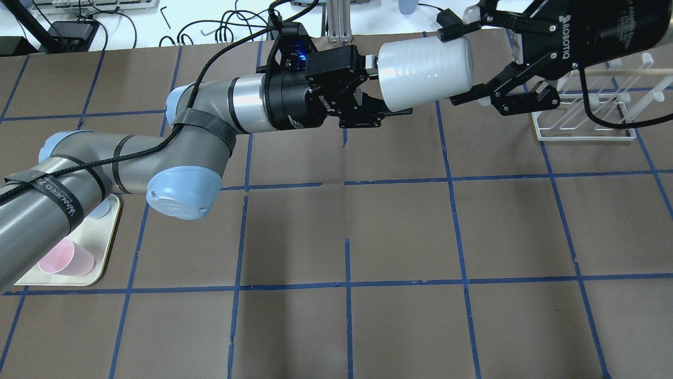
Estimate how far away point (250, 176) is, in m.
0.906
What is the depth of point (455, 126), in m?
0.936
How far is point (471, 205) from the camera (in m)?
0.844
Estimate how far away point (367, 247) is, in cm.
81.9
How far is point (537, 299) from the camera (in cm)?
75.2
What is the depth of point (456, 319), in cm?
74.4
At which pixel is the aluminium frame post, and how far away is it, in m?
(339, 14), 0.979 m
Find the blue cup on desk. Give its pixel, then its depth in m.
(407, 7), 1.190 m
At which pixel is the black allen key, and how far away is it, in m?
(161, 10), 1.290 m
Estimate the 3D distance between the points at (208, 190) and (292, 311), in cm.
42.2
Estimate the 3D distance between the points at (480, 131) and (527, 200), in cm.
20.2
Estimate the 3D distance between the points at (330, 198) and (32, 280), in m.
0.692
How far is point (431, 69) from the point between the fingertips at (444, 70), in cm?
2.8
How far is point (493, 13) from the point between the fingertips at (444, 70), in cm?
6.5
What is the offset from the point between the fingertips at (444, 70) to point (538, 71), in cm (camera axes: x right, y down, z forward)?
8.5, 0.8, -2.0
